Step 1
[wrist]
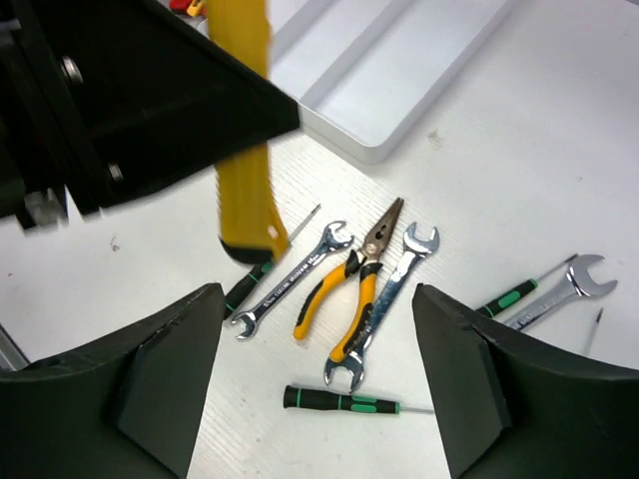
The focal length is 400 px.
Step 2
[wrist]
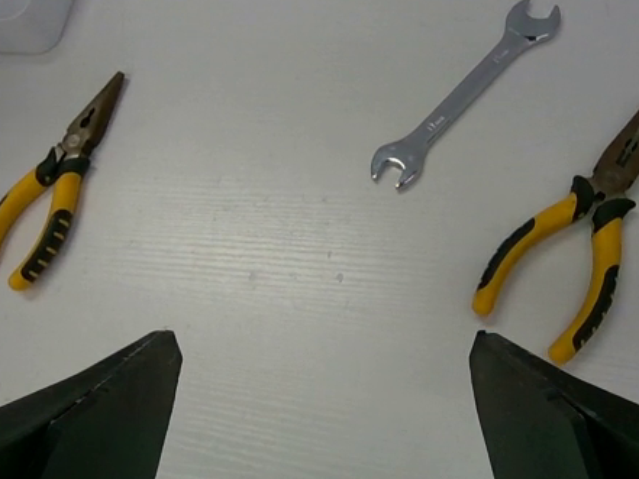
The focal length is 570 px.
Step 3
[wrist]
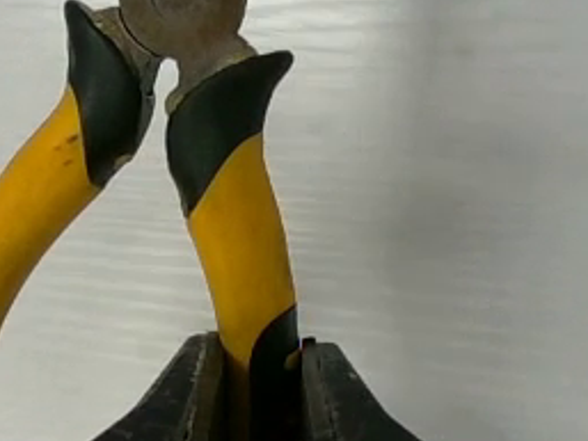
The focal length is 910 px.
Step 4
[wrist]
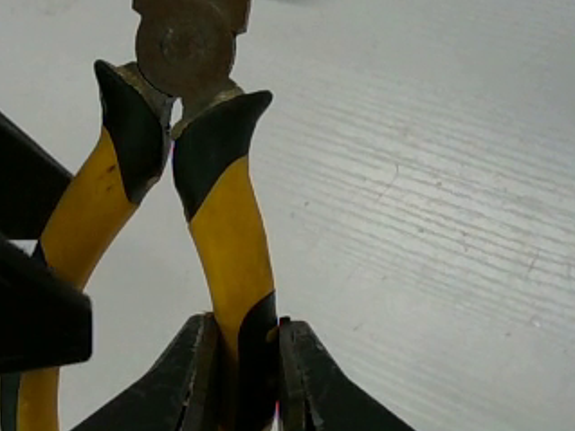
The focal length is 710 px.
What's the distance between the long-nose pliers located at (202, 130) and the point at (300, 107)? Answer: 20.8 centimetres
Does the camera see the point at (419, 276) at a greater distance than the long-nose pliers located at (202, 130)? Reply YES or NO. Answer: YES
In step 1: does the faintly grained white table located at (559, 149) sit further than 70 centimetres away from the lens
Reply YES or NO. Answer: NO
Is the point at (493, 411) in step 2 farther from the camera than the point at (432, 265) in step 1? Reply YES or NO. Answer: NO
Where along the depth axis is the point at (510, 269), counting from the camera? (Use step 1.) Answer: 35.0 centimetres
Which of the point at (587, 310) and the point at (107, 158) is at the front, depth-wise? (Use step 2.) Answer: the point at (587, 310)
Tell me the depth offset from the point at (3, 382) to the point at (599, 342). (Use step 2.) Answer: -5.9 centimetres
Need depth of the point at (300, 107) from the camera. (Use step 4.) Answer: 33.3 centimetres
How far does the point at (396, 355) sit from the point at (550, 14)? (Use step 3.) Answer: 7.6 centimetres
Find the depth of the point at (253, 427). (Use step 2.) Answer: 30.5 centimetres
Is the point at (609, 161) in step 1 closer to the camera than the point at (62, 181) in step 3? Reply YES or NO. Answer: NO
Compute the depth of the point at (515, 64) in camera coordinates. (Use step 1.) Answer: 41.4 centimetres
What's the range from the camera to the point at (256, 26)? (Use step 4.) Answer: 36.3 centimetres
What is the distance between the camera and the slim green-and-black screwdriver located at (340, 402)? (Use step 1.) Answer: 32.6 centimetres
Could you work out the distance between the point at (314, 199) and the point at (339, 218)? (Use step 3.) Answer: 0.7 centimetres
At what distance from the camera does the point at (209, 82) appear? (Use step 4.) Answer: 12.9 centimetres
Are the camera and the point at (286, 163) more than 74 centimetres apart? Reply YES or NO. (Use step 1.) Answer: NO
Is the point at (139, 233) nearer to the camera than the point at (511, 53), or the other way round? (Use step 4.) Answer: the point at (511, 53)
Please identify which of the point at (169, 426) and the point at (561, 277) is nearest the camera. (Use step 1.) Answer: the point at (169, 426)
